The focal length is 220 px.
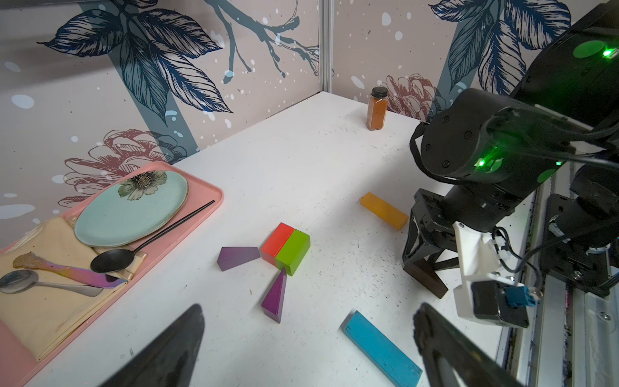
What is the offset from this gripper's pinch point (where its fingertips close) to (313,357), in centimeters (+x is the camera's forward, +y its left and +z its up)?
(17.5, -0.7, -14.6)

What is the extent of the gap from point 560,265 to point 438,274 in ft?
0.593

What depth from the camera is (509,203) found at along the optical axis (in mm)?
224

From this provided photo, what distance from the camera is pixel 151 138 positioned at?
21.42 inches

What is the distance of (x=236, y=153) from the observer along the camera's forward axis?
0.597 m

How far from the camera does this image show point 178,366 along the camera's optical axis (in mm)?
81

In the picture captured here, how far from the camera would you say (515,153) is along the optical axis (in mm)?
184

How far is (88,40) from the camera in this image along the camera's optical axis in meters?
0.409

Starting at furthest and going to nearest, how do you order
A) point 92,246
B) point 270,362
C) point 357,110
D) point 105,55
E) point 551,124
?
point 357,110, point 105,55, point 92,246, point 270,362, point 551,124

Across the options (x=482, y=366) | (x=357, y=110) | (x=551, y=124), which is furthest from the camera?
(x=357, y=110)

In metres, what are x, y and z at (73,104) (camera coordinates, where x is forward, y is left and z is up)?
(0.426, 0.460, 0.155)

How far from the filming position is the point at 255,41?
652 millimetres

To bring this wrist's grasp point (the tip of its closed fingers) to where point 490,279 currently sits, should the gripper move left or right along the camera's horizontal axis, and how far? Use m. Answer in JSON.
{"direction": "right", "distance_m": 0.167}

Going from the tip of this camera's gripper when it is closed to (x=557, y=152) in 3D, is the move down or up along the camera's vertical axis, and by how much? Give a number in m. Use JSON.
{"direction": "up", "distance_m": 0.080}

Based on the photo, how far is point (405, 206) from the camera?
43.8 cm

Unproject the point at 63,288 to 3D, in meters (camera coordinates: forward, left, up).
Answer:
(0.336, 0.379, -0.144)

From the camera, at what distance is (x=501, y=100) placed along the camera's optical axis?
6.65 inches

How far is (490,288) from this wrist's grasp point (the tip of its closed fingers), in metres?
0.197

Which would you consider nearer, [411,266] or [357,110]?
[411,266]

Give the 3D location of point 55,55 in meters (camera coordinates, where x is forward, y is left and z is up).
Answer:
(0.388, 0.452, 0.223)

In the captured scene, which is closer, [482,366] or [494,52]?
[482,366]

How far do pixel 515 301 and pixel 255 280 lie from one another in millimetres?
308

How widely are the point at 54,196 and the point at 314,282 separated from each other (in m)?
0.560

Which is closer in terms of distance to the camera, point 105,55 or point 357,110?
point 105,55

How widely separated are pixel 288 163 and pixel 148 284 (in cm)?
35.6

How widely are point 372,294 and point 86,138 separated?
62.7 cm

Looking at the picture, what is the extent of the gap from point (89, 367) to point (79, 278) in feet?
0.462
